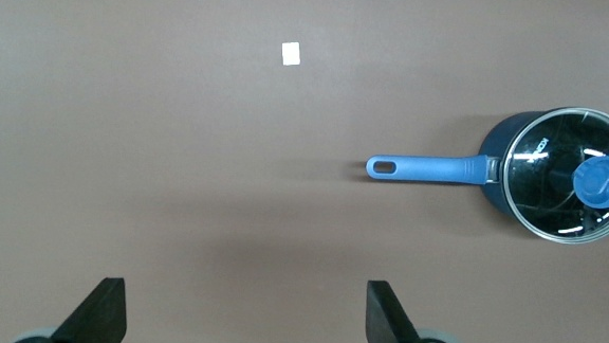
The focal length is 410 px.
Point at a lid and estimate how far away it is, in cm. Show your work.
Location: (560, 202)
Opposite edges: (556, 110), (556, 240)
Apparent span = 240 - 110 = 130 px
Physical span: about 16.7 cm
Distance from the camera = focal length * physical span / apparent span = 410 * 16.7 / 130 = 52.7 cm
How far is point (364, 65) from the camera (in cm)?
59.5
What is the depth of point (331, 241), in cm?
61.1
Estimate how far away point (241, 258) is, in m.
0.62
